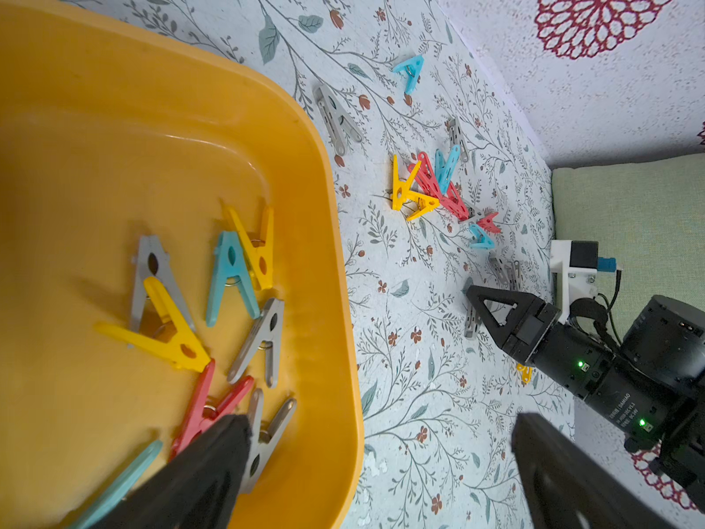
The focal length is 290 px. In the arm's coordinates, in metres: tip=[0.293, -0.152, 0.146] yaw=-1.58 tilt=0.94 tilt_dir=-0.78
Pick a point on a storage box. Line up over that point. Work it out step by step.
Storage box: at (123, 114)
Where the gripper would land: (248, 371)
Gap right in the picture ≈ -0.073 m
Gap up in the picture ≈ 0.132 m
Picture right, in the arm's axes = (cos(yaw), sin(yaw)) = (cos(-1.58), sin(-1.58)) = (-0.009, -1.000)
Picture up, in the arm's axes = (-sin(yaw), cos(yaw)) = (1.000, -0.009)
Move = gap right × picture right + gap up × picture up = -0.073 × (-0.009, -1.000) + 0.132 × (1.000, -0.009) = (0.133, 0.072) m
Goal = tip + move = (0.293, -0.152) + (0.133, 0.072) = (0.426, -0.080) m
Distance to move = √(0.133² + 0.072²) = 0.151 m
Already lined up (within 0.02 m)? 0.151 ≥ 0.02, so no
